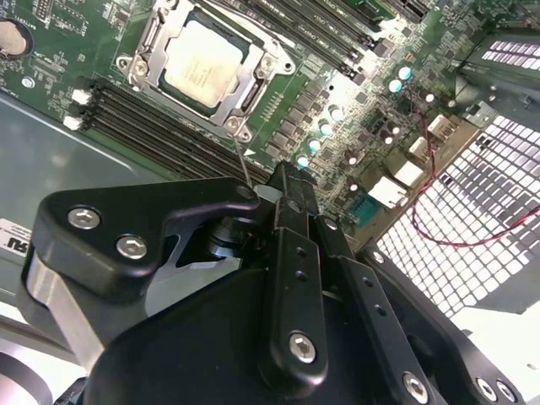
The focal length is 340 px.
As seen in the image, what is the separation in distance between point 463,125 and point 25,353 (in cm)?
38.3

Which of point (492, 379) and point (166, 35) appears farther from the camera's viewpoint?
point (166, 35)

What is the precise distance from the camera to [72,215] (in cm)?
7.0

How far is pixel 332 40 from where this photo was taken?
0.210m

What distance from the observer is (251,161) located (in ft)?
0.829

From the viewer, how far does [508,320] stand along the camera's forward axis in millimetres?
129

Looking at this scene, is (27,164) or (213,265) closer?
(213,265)

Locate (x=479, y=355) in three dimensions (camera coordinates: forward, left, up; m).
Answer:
(0.088, -0.056, -0.041)

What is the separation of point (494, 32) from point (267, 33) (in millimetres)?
139

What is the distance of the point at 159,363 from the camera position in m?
0.055

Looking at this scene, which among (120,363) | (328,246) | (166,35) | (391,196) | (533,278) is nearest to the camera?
(120,363)

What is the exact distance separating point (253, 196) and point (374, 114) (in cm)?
15.7

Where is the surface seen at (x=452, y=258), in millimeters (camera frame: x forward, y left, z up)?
(175, -97, -30)

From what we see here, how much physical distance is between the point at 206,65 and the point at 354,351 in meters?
0.193

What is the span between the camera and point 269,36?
21.0cm

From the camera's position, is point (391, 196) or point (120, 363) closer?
point (120, 363)

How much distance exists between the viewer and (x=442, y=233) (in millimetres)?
190

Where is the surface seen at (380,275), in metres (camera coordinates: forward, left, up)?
(0.108, -0.036, -0.024)

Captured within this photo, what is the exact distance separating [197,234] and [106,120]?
0.570 ft

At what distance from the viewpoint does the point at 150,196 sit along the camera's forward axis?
3.42 inches

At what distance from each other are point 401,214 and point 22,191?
294 millimetres

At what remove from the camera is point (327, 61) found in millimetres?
217

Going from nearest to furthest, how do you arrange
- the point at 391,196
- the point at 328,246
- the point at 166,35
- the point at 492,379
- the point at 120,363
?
the point at 120,363 < the point at 492,379 < the point at 328,246 < the point at 166,35 < the point at 391,196
